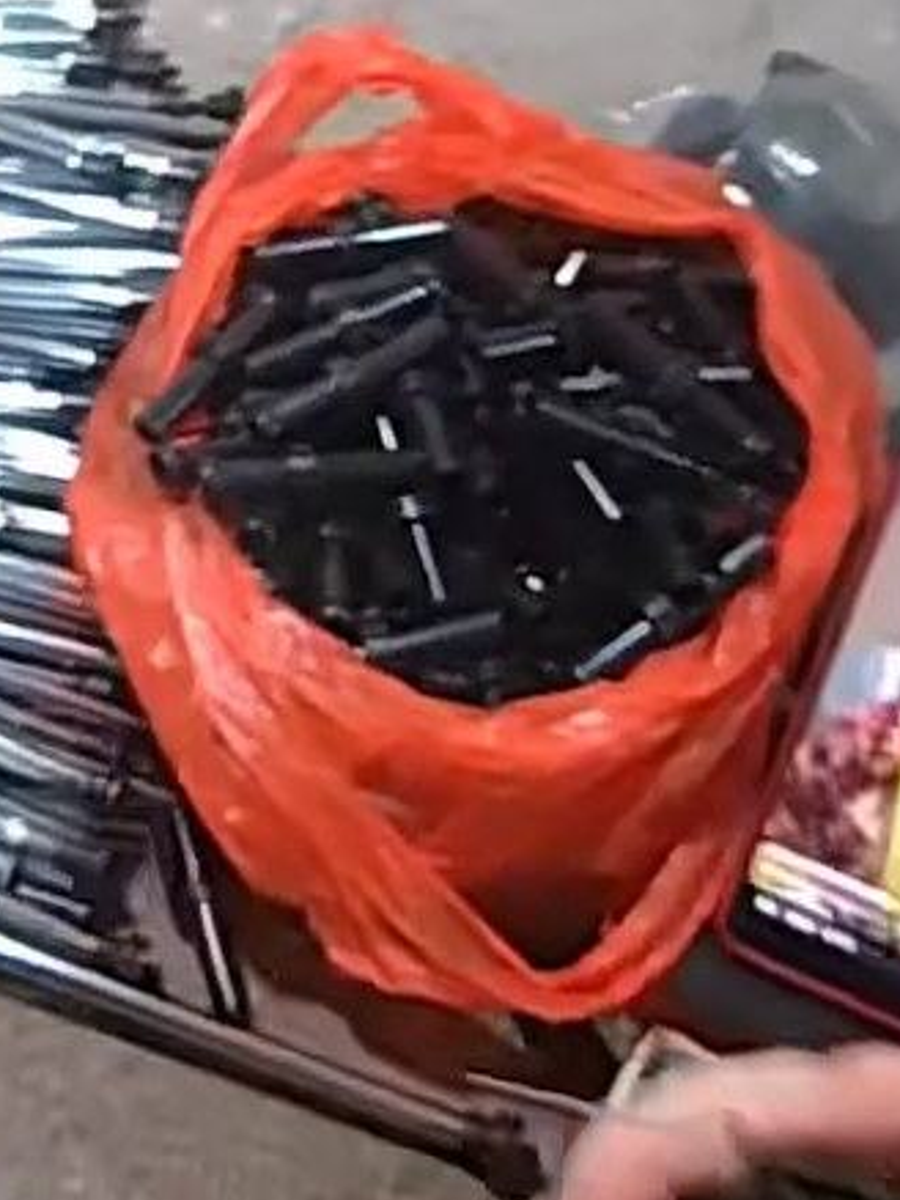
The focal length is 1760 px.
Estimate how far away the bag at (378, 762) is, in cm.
58.9
